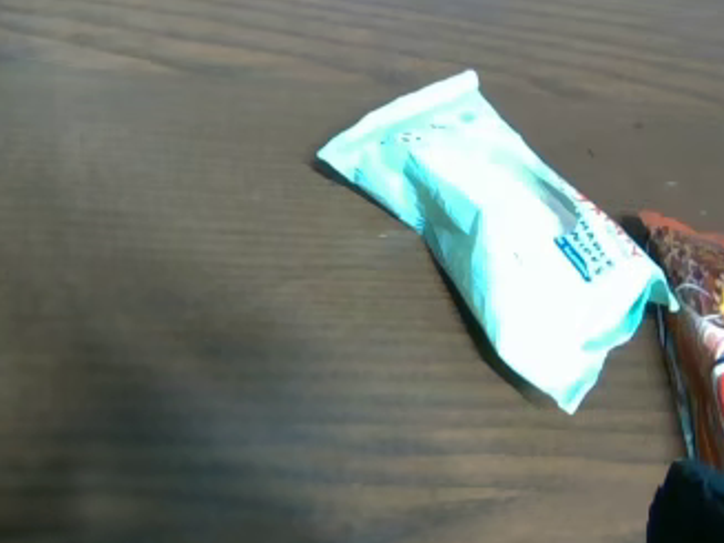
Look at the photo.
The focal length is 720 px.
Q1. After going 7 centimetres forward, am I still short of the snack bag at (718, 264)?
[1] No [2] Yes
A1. 2

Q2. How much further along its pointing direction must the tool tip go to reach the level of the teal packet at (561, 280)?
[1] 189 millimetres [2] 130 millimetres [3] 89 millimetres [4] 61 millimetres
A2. 2

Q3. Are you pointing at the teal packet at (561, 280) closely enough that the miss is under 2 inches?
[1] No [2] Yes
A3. 1

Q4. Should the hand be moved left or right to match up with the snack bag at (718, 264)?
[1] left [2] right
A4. 2

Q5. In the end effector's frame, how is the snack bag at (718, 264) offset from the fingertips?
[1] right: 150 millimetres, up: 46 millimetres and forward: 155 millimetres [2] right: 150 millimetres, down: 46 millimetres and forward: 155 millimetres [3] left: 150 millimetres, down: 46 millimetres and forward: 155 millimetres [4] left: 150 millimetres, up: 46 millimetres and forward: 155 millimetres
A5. 2

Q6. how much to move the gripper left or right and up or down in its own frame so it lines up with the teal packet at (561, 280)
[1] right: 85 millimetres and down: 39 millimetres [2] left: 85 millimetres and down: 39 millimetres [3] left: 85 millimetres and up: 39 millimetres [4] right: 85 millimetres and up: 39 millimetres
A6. 1

